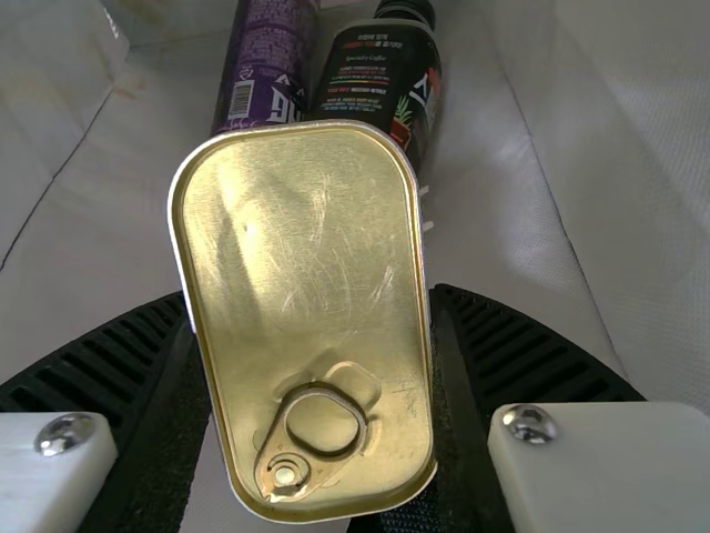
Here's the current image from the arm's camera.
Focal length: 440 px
what depth is the surface at (261, 66) at
Answer:
About 24.4 centimeters
How much distance lies between the surface at (128, 389) and the surface at (261, 66), point to point?
Answer:
About 21.3 centimeters
distance camera the surface at (312, 411)
Answer:
About 10.4 centimeters
Can you estimate how far the surface at (162, 348) is from the surface at (312, 411)?
Answer:
About 3.7 centimeters
Give me the difference in range between the surface at (243, 269) and the surface at (128, 389), the first being farther.
Answer:
About 2.1 centimeters
Given 4 centimeters, is the surface at (444, 342) nearer the camera than that? Write 1 for yes and 0 for no.
Answer:
0
For this image, determine the depth of the surface at (162, 348).
Answer:
About 9.0 centimeters
Is the surface at (511, 363) less than 20 centimeters out from the lens? Write 1 for yes and 0 for no.
Answer:
1
